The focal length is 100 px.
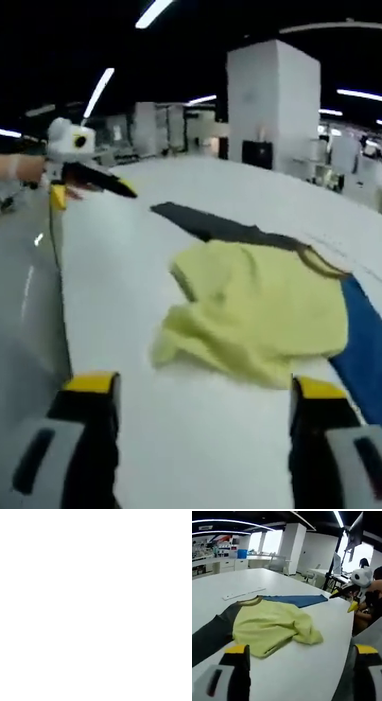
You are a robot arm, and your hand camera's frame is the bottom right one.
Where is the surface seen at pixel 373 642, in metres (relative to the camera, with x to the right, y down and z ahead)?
(0.292, 0.131, 0.228)

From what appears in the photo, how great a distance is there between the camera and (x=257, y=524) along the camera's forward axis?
4088 mm

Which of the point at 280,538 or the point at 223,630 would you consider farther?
the point at 280,538

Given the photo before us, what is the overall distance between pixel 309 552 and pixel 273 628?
544.2 centimetres

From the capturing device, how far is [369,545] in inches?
109.48

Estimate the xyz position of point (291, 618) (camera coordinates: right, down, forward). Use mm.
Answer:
(20, 51, 418)

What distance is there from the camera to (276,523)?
3960 mm

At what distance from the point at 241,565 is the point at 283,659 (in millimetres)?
2611

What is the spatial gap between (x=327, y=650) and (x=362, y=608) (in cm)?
103.7

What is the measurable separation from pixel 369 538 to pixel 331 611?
5092 millimetres

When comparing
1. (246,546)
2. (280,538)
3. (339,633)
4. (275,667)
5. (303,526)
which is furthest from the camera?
(246,546)

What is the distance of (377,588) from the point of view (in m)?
0.299

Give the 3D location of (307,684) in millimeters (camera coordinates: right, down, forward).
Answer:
(41, 194, 187)

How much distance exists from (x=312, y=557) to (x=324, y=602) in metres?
4.932

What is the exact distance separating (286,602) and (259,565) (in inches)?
113.81

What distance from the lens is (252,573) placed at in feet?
3.154

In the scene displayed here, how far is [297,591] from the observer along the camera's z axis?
28.40 inches

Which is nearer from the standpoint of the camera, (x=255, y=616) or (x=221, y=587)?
(x=255, y=616)

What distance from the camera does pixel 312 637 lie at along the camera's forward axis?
0.314 m

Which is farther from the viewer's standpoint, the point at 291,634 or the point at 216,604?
the point at 216,604

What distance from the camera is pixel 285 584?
2.666ft

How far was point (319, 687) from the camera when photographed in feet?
0.581

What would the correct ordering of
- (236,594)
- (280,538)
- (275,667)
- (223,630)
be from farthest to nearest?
1. (280,538)
2. (236,594)
3. (223,630)
4. (275,667)
